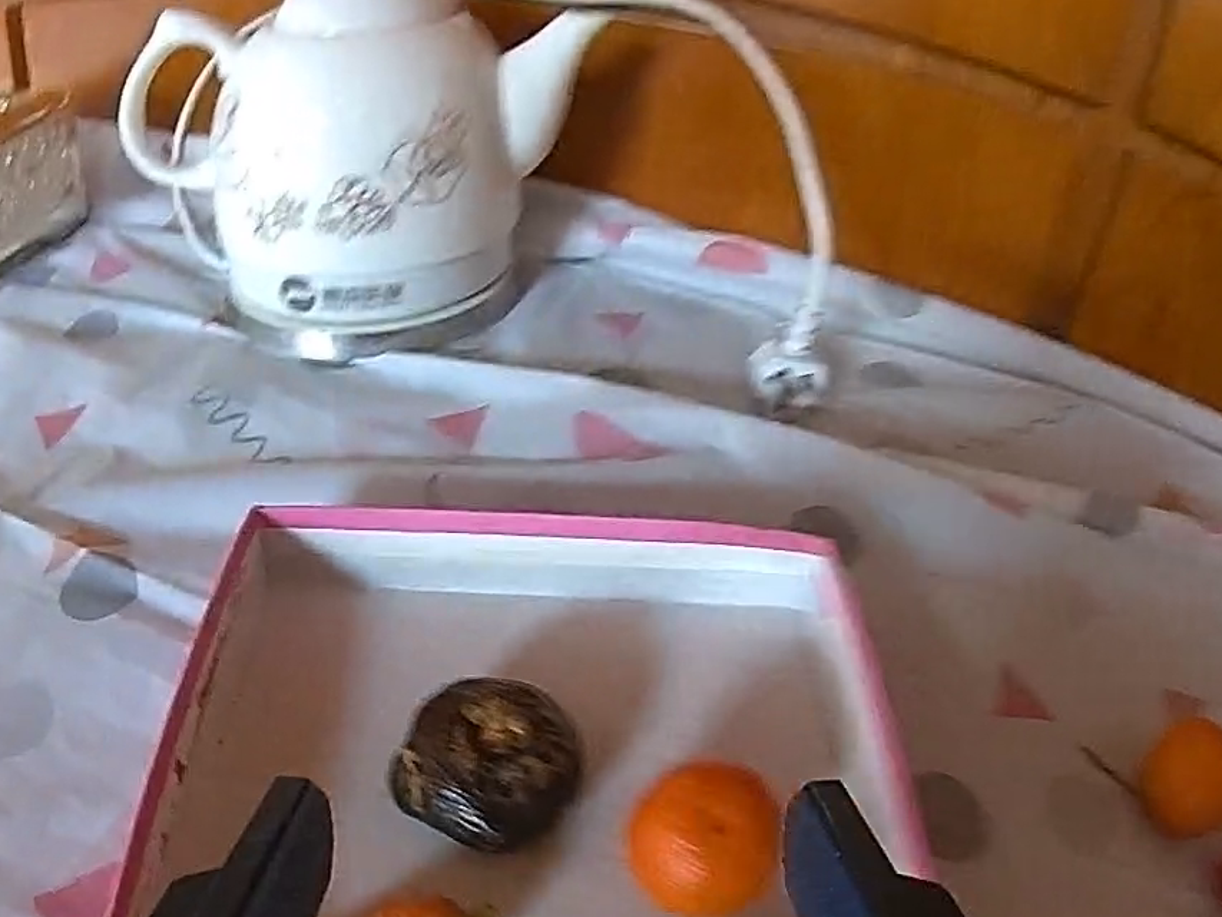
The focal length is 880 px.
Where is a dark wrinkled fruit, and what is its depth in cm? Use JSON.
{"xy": [486, 767], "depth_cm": 21.0}
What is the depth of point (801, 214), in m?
0.438
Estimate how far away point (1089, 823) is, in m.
0.238
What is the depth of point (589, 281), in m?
0.453
